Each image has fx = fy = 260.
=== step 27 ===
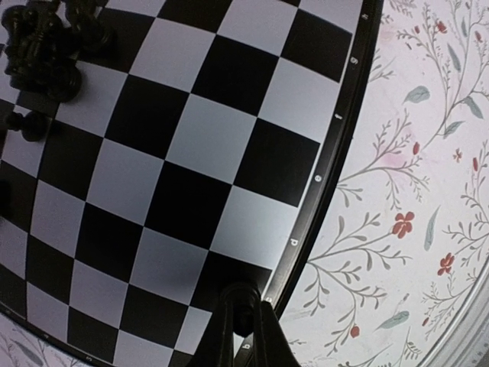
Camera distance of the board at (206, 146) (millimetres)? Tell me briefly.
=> Maybe 111 millimetres.
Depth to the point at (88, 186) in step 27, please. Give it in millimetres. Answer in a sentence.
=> I'd say 108 millimetres.
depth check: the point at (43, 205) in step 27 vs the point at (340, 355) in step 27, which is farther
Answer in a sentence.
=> The point at (340, 355) in step 27 is deeper.
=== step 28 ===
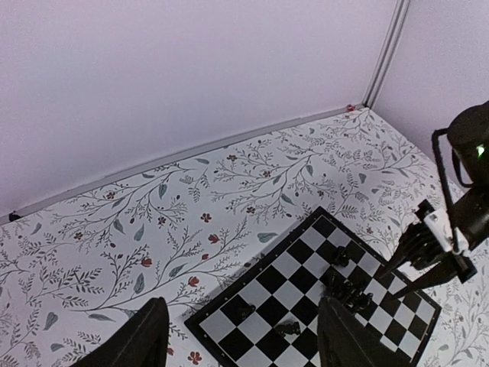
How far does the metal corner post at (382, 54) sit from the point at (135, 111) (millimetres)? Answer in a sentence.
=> My estimate is 691 millimetres.
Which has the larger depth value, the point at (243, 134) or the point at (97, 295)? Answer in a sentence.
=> My answer is the point at (243, 134).
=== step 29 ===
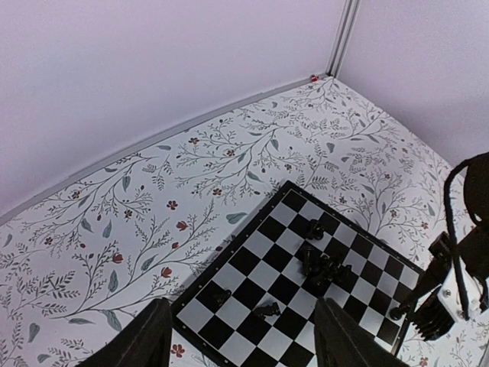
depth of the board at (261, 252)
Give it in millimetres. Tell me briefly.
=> 338 millimetres, roughly.
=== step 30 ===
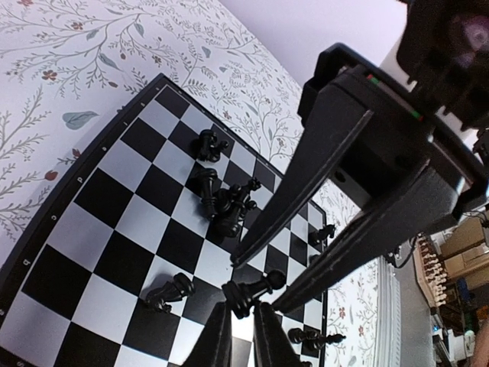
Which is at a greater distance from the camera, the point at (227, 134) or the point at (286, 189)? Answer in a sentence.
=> The point at (227, 134) is more distant.
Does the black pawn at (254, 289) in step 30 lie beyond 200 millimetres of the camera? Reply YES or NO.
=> NO.
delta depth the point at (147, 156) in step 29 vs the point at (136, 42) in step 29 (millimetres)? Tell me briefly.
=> Roughly 97 millimetres farther from the camera.
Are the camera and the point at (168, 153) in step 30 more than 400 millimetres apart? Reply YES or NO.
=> NO.
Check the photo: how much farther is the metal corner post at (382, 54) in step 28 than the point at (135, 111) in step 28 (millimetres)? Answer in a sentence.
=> That's about 228 millimetres.
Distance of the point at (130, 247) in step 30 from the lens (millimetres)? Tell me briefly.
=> Around 151 millimetres.
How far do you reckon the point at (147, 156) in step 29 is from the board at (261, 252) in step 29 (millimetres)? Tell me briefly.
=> Around 264 millimetres, point to point.
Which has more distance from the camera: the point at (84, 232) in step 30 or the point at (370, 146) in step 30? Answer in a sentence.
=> I think the point at (84, 232) in step 30.
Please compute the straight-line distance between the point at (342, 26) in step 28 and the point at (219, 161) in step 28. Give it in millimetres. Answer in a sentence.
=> That's roughly 424 millimetres.
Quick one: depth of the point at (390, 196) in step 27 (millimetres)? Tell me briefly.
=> 139 millimetres or so.
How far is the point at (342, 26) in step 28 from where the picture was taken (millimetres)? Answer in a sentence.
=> The point at (342, 26) in step 28 sits about 506 millimetres away.
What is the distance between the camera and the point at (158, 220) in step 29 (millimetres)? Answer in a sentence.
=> I'd say 372 millimetres.
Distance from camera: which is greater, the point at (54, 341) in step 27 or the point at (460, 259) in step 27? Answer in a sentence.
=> The point at (460, 259) in step 27 is deeper.
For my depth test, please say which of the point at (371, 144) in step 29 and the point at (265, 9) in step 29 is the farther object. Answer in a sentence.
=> The point at (371, 144) in step 29 sits farther back.
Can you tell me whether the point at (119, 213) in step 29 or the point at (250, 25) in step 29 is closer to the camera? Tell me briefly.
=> The point at (119, 213) in step 29.
